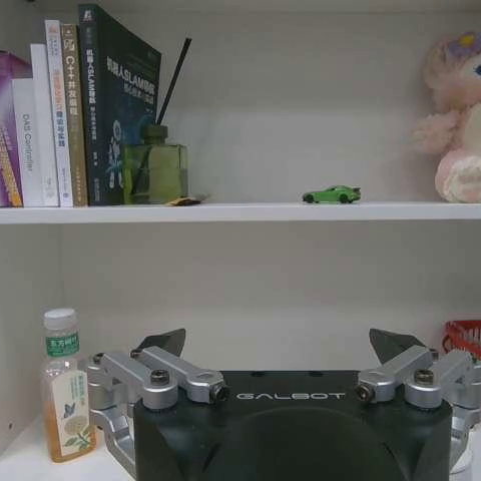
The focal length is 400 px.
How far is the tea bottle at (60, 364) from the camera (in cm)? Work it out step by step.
True size ≈ 20.8 cm
Endpoints: (52, 309), (74, 458)
Apparent size = √((74 - 52)² + (458 - 309)²) = 151 px
Depth = focal length · true size / apparent size = 400 · 20.8 / 151 = 55.1 cm
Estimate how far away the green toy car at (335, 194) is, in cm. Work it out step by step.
True size ≈ 8.1 cm
Endpoints: (303, 194), (361, 194)
Apparent size = 361 - 303 = 58 px
Depth = focal length · true size / apparent size = 400 · 8.1 / 58 = 55.9 cm
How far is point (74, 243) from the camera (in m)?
0.725
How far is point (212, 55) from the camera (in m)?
0.680
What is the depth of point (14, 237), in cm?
58.6
